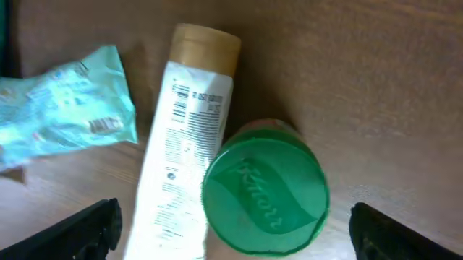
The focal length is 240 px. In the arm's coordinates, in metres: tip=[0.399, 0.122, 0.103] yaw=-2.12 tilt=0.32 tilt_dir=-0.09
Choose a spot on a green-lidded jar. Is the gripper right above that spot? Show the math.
Green-lidded jar: at (265, 191)
Spot straight below the gripper: (236, 189)
Error right in the picture ≈ 0.015 m
Error up in the picture ≈ 0.000 m
Picture right, in the arm's axes = (cos(yaw), sin(yaw)) = (cos(-2.12), sin(-2.12)) = (-0.522, -0.853)
Picture up, in the arm's axes = (-sin(yaw), cos(yaw)) = (0.853, -0.522)
Move = error right × picture right + error up × picture up = 0.015 × (-0.522, -0.853) + 0.000 × (0.853, -0.522) = (-0.008, -0.013) m
New position = tip + move = (0.399, 0.122) + (-0.008, -0.013) = (0.391, 0.109) m
Distance to move = √((-0.008)² + (-0.013)²) = 0.015 m
Lined up (within 0.02 m)? 0.015 < 0.02, so yes
